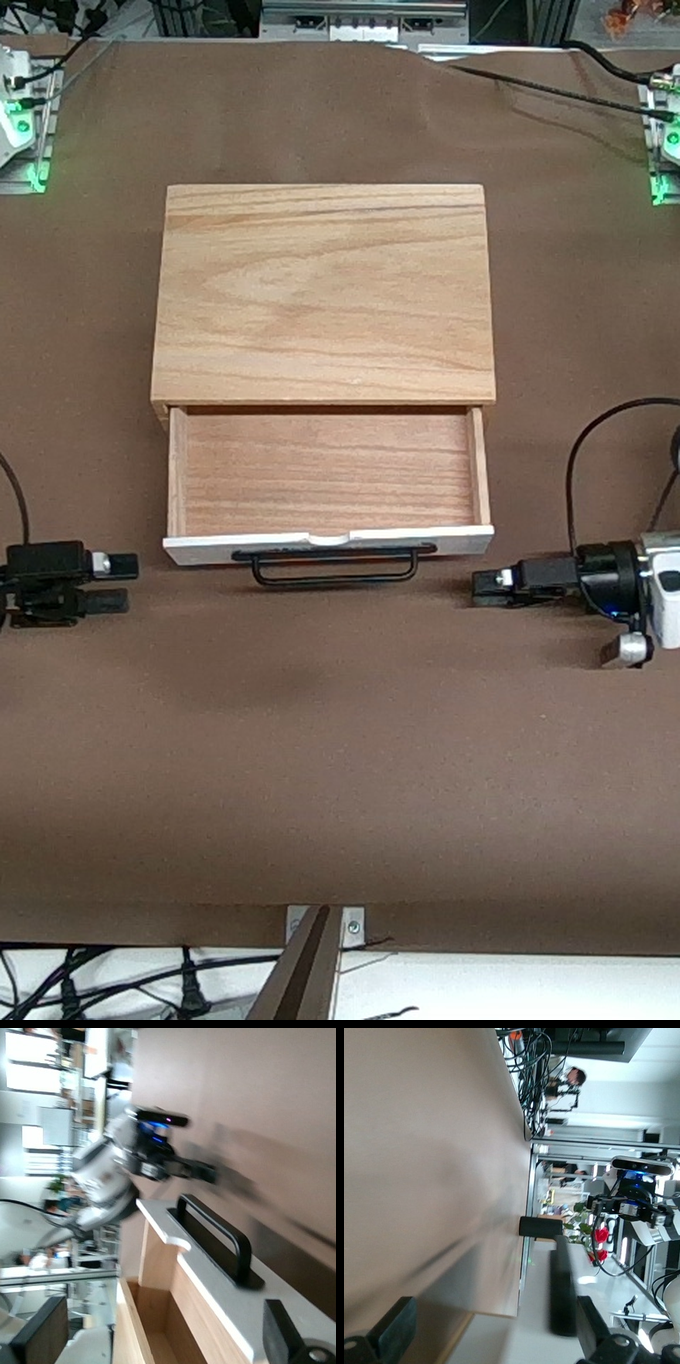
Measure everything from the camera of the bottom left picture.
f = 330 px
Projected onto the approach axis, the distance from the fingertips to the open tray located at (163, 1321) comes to 0.353 meters.
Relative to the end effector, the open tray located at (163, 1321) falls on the left.
